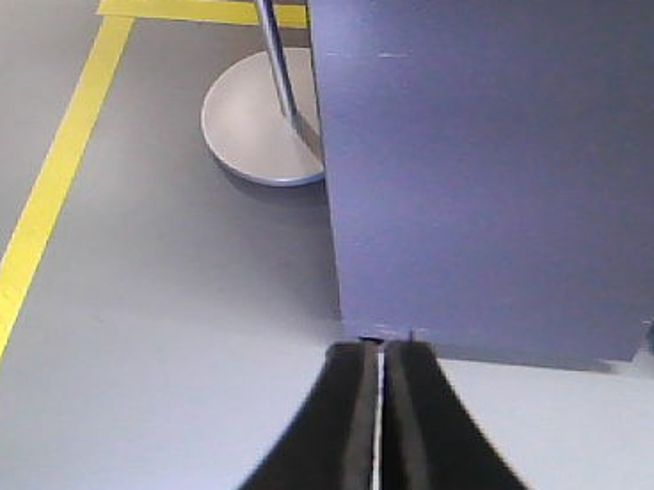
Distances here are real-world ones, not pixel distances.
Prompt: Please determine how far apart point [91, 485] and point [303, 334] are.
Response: Around 31.4 cm.

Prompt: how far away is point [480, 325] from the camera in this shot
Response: 106.2 cm.

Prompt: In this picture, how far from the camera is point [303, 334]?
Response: Point [303, 334] sits about 119.6 cm away.

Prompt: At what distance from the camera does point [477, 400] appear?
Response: It's roughly 113.1 cm from the lens.

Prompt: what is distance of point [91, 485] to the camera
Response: Depth: 111.4 cm.

